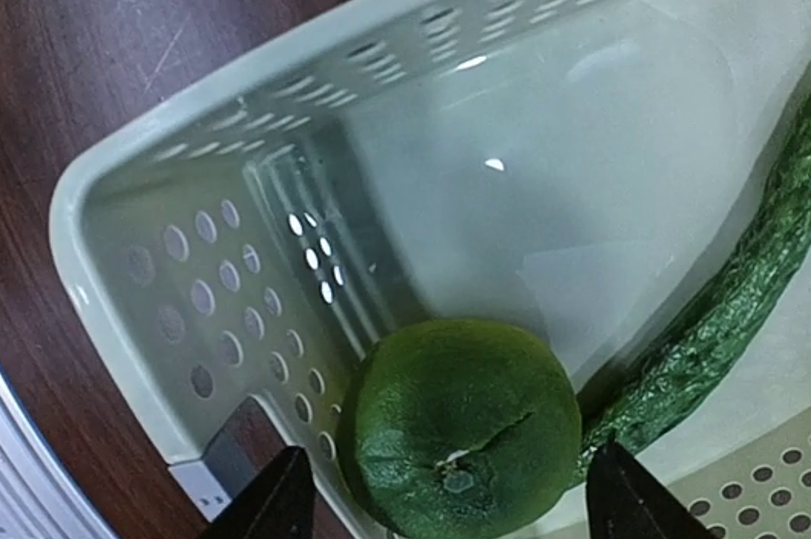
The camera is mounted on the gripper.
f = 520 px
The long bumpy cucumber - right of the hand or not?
yes

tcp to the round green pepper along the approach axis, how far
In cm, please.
2.6 centimetres

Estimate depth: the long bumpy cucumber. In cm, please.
14.2 centimetres

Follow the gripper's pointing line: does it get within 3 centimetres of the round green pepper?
yes

